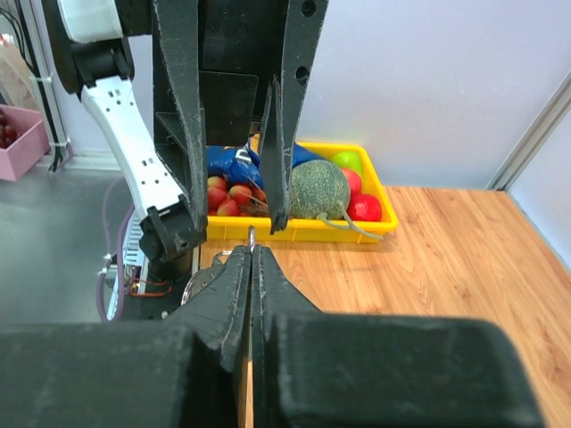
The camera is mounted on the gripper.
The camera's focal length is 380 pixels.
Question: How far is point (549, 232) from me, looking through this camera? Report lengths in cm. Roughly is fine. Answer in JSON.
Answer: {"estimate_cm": 86}

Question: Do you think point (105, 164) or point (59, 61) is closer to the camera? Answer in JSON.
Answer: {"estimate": "point (59, 61)"}

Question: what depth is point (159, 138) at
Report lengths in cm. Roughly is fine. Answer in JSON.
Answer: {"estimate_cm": 22}

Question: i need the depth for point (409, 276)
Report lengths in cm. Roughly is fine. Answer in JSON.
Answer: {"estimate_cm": 70}

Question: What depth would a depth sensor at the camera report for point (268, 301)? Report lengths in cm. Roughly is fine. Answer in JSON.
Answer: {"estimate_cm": 9}

